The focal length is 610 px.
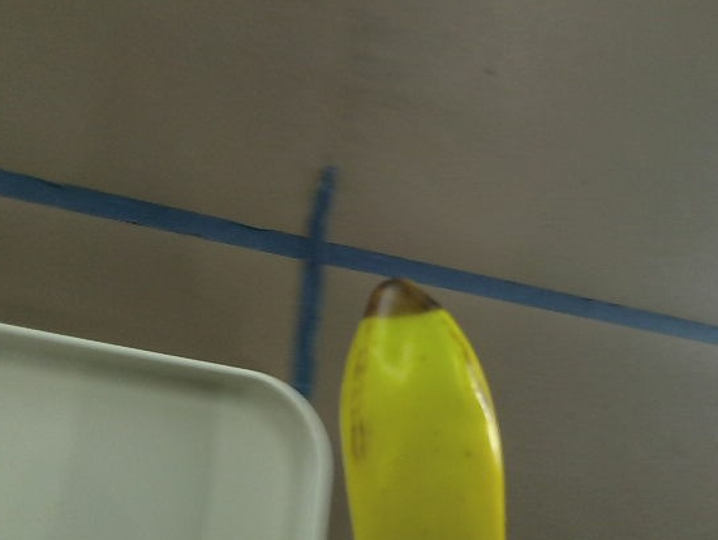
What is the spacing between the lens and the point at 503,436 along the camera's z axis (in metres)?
0.269

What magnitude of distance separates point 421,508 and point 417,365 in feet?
0.083

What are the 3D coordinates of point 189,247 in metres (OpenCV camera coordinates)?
(-0.068, -0.009, 0.245)

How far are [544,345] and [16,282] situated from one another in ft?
0.727

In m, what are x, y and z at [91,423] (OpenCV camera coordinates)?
(-0.096, 0.055, 0.222)

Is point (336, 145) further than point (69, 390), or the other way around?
point (336, 145)

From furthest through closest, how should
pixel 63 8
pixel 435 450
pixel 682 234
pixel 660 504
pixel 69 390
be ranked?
pixel 682 234
pixel 660 504
pixel 63 8
pixel 69 390
pixel 435 450

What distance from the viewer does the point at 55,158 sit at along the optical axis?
23.6 cm

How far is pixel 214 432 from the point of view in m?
0.233

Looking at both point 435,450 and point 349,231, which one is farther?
point 349,231

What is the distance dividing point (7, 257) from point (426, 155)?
6.96 inches

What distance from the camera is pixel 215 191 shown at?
0.251 meters

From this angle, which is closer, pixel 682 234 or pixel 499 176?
pixel 499 176

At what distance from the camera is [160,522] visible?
0.223 m

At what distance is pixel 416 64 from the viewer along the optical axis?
0.289 m

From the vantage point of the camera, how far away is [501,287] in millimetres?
282

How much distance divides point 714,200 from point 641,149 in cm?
5.3

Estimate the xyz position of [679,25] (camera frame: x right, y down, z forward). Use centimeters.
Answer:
(18.8, -14.3, 34.6)

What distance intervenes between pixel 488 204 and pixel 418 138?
0.149ft

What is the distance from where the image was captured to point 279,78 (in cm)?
26.8

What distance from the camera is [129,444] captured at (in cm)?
22.5

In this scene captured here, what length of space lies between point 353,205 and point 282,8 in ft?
0.314

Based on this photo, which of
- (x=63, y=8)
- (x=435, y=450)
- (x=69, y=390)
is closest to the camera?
(x=435, y=450)
